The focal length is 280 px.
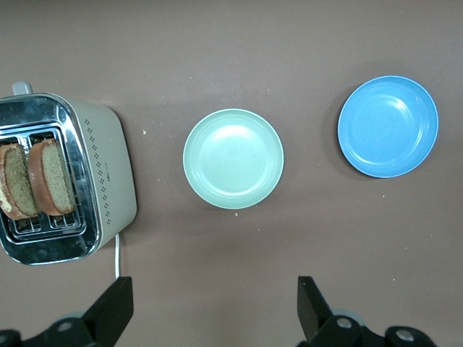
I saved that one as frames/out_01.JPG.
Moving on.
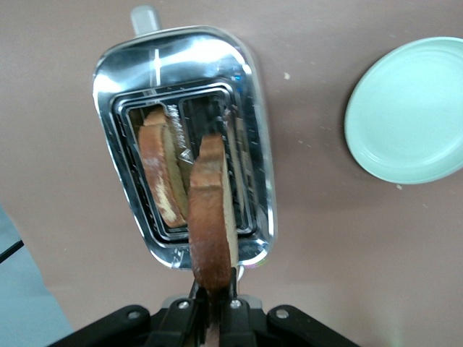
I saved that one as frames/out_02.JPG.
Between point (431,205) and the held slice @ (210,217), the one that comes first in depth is the held slice @ (210,217).
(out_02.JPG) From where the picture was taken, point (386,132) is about four hundred nine millimetres away.
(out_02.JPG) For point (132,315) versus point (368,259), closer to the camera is point (132,315).
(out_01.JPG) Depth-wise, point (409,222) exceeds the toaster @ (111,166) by one hundred nineteen millimetres.
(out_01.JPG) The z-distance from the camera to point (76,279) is six hundred twelve millimetres.
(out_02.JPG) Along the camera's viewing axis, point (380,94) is three hundred eighty-six millimetres out.
